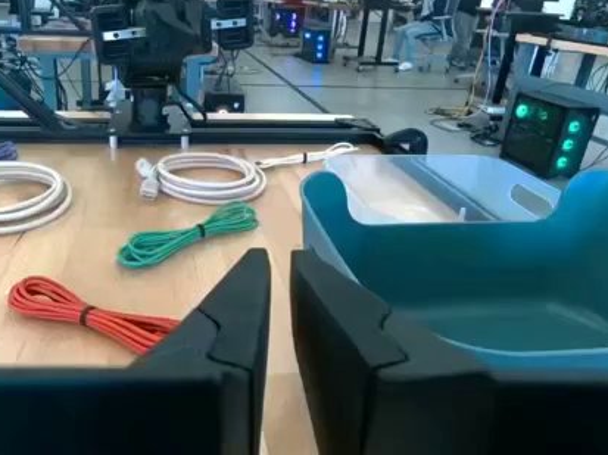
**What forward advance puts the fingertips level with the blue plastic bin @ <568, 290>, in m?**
Looks like 0.225 m.

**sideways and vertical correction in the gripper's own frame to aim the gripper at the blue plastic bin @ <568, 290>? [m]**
Move 0.249 m right and 0.151 m down.

